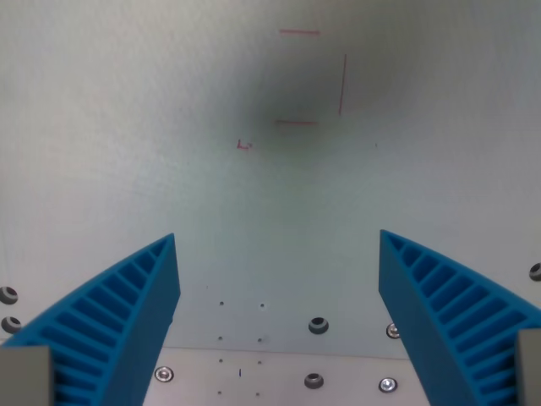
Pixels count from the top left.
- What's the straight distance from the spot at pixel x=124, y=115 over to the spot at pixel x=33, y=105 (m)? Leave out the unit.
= 0.067
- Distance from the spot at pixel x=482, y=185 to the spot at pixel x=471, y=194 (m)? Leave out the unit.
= 0.011
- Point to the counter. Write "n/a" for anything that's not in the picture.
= x=127, y=127
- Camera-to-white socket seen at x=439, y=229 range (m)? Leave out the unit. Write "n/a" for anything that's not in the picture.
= n/a
